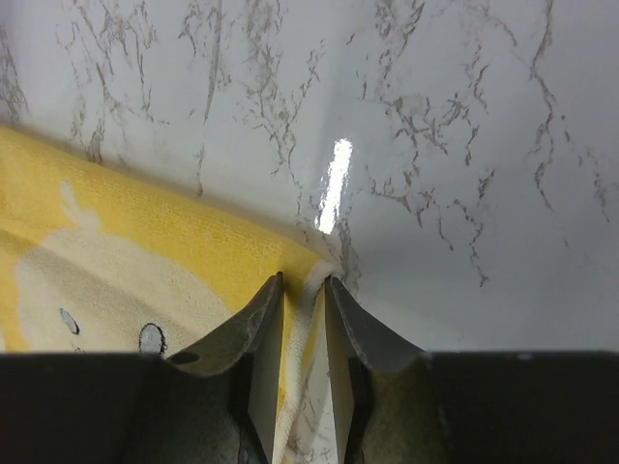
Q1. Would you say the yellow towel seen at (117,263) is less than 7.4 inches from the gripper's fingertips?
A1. yep

